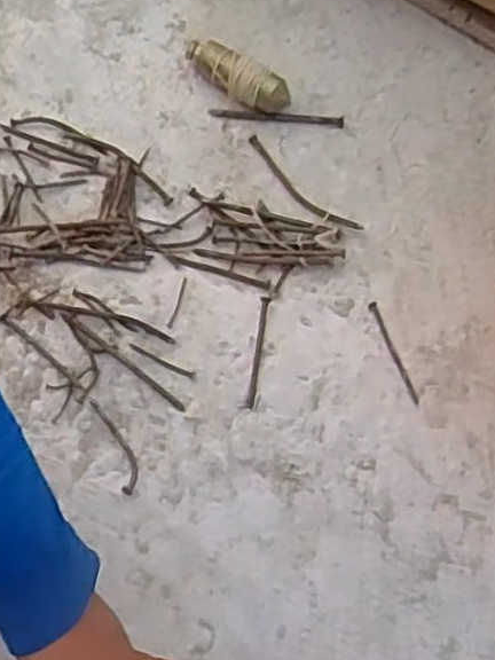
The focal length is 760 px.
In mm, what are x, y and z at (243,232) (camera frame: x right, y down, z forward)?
(-4, -66, 527)

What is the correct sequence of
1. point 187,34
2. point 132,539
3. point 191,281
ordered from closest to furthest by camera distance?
1. point 132,539
2. point 191,281
3. point 187,34

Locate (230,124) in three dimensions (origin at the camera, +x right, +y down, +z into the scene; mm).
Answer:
(-13, -145, 553)

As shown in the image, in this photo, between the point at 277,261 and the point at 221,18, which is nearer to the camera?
the point at 277,261

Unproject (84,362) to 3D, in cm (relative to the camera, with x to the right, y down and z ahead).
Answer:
(-10.8, 2.2, 49.3)

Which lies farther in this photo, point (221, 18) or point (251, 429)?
point (221, 18)

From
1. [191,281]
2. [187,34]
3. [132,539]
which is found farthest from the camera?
[187,34]

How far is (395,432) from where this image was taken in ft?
1.606

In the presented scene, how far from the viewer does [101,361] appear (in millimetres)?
493

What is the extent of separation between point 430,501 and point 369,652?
0.101 meters

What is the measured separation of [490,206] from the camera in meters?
0.543

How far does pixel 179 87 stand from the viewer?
559 millimetres

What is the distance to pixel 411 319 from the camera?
20.32 inches

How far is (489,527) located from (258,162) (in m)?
0.290

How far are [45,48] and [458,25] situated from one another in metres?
0.299

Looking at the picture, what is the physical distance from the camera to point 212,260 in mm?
521

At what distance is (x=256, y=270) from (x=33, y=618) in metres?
0.287

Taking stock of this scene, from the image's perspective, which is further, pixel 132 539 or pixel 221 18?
pixel 221 18

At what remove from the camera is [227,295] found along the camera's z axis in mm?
513

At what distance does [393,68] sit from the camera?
57.4cm

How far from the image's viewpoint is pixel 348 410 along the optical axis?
1.618 feet

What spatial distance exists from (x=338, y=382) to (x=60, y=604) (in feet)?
0.829
